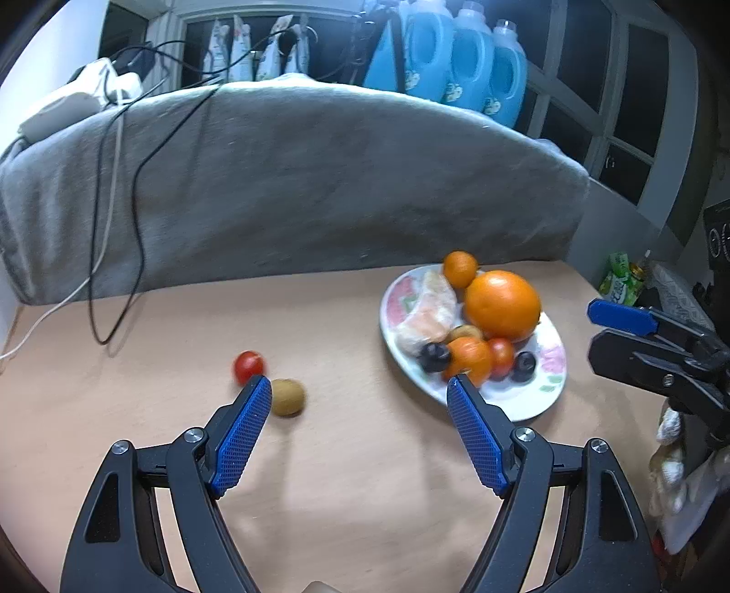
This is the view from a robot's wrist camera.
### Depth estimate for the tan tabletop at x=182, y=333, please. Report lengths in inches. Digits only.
8.1

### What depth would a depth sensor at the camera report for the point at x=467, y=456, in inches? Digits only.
6.5

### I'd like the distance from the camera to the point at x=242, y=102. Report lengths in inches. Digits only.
6.3

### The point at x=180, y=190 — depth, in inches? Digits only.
7.4

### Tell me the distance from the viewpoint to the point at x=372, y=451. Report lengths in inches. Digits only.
6.5

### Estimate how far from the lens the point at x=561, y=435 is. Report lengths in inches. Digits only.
6.8

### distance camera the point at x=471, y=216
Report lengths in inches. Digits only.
11.8

